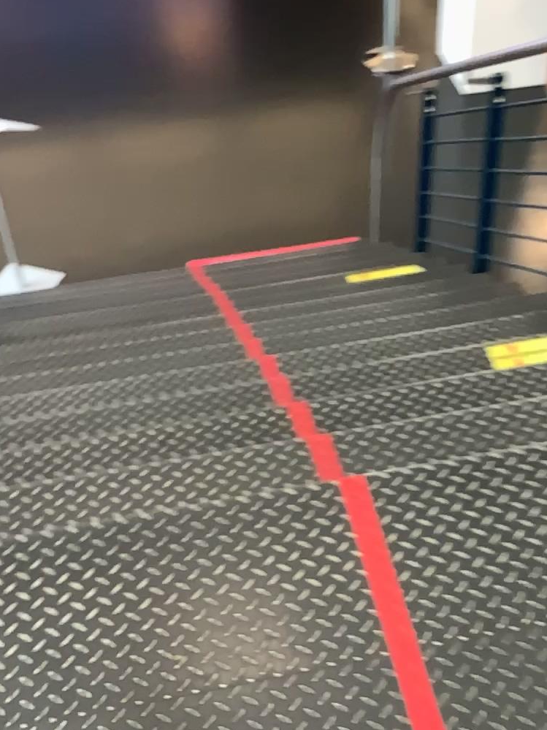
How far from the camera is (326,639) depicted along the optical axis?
6.13 ft

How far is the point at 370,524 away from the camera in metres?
2.03

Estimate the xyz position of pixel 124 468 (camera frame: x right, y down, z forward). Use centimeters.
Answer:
(-32, 23, 254)

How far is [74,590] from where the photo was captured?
2.00 meters

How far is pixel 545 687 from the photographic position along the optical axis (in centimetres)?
178

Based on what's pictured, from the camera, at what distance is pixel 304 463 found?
2385 mm

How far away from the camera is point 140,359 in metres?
3.73

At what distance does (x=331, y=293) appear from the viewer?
4575mm

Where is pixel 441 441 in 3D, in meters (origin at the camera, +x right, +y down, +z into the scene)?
(0.35, 0.16, 2.39)

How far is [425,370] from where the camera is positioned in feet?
9.84

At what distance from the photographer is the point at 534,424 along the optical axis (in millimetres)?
2402

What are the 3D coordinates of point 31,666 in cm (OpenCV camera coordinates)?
(-39, 48, 186)
